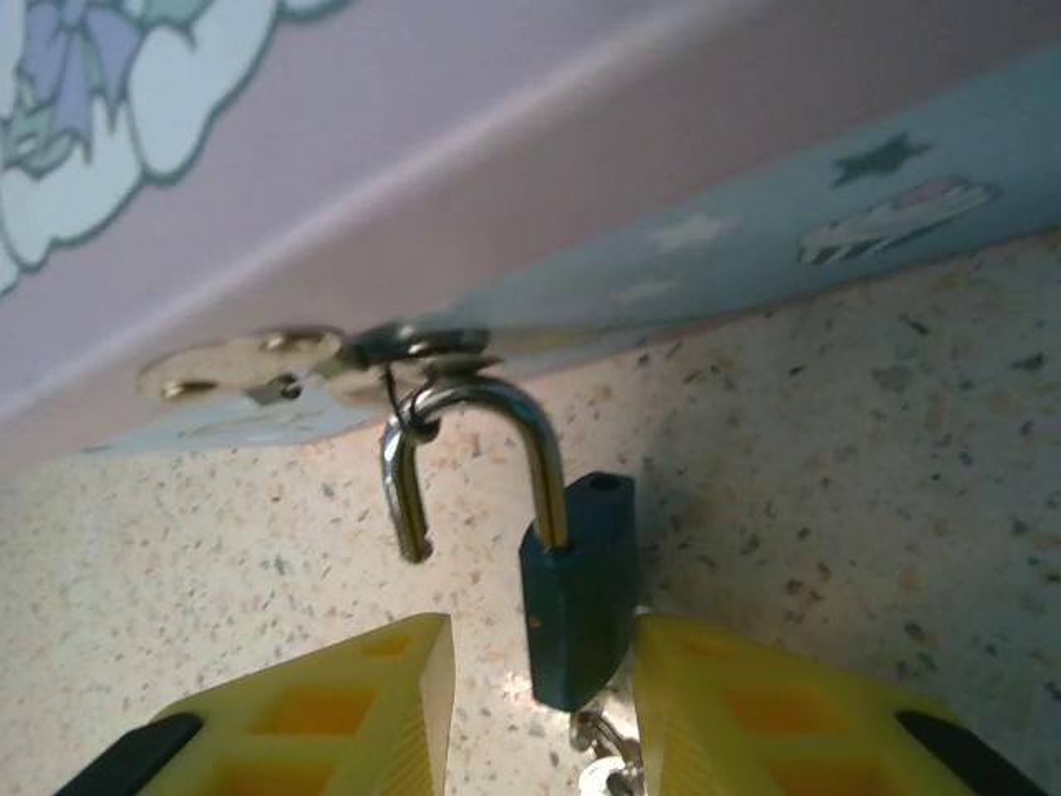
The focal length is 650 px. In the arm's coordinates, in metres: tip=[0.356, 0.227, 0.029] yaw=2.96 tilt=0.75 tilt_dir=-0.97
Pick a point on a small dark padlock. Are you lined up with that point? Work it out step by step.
Small dark padlock: at (581, 587)
Going straight down, the gripper lands at: (542, 645)
Gap right in the picture ≈ 0.009 m
Gap up in the picture ≈ 0.011 m
Picture right, in the arm's axes = (cos(yaw), sin(yaw)) = (cos(2.96), sin(2.96)) = (-0.984, 0.181)
Picture up, in the arm's axes = (-sin(yaw), cos(yaw)) = (-0.181, -0.984)
Move = gap right × picture right + gap up × picture up = 0.009 × (-0.984, 0.181) + 0.011 × (-0.181, -0.984) = (-0.011, -0.009) m
Goal = tip + move = (0.356, 0.227) + (-0.011, -0.009) = (0.345, 0.218) m
Length of the move = √((-0.011)² + (-0.009)²) = 0.014 m
Lined up (within 0.02 m)? 0.014 < 0.02, so yes
